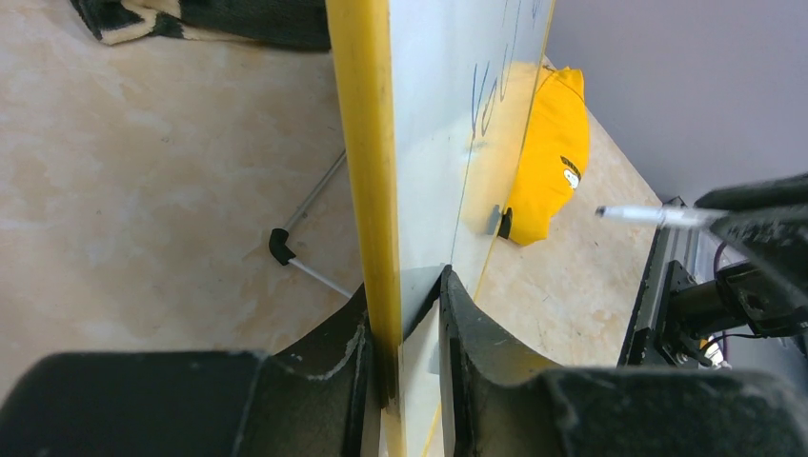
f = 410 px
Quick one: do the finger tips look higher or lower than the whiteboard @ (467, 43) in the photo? lower
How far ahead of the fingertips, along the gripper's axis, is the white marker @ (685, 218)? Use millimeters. 52 millimeters
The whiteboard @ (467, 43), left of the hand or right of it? right
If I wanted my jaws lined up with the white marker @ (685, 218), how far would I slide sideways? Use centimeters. right: 13.5 centimeters
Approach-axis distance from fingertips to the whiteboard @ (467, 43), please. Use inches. 0.8 inches
